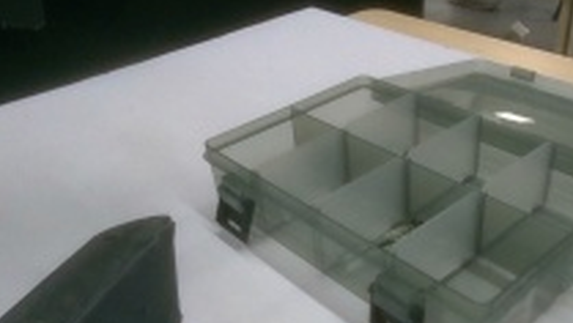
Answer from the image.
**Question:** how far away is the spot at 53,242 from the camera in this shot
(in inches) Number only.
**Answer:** 13.8

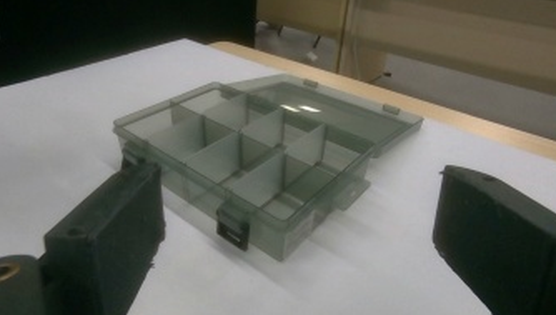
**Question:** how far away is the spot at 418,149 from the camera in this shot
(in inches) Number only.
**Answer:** 15.3

